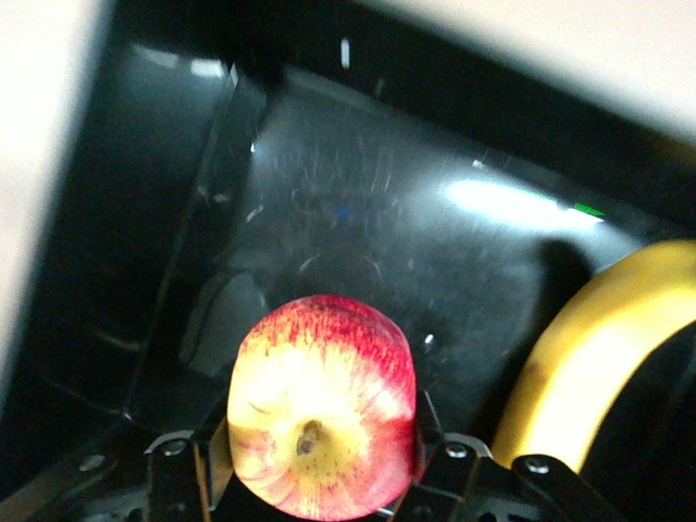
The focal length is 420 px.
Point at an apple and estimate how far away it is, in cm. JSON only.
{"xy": [322, 401], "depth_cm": 12.6}
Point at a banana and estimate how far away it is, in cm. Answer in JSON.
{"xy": [632, 307], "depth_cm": 18.4}
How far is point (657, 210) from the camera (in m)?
0.211
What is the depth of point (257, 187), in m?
0.228
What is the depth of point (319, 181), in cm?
22.7
